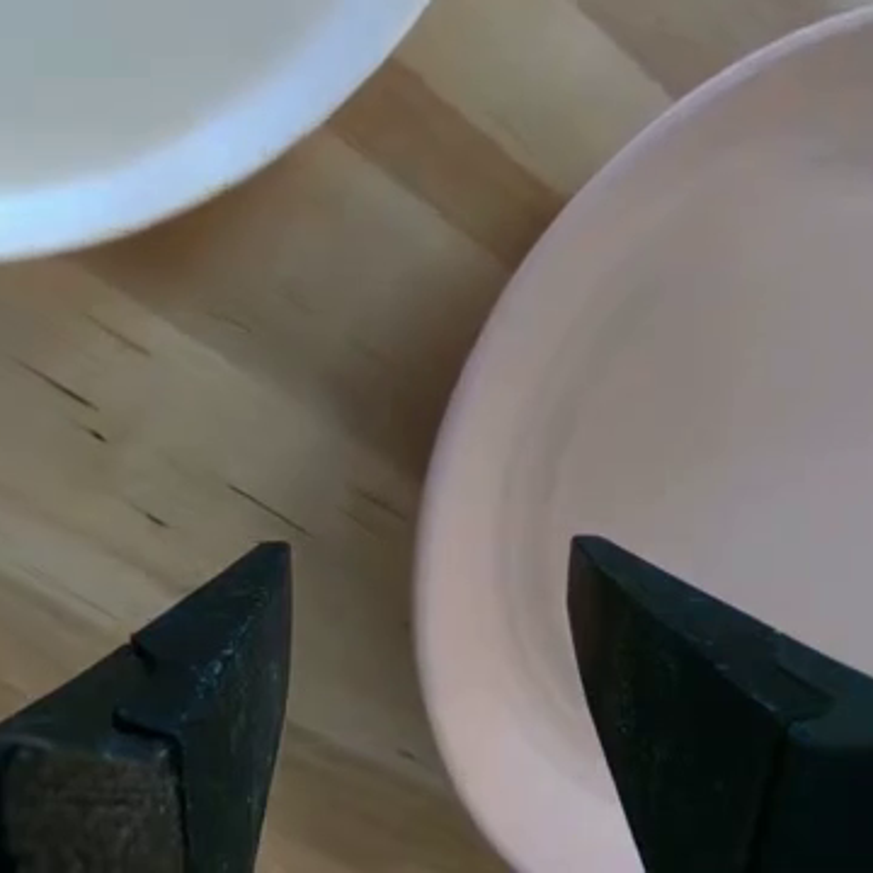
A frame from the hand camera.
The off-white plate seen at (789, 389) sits 110 mm from the gripper's fingertips.
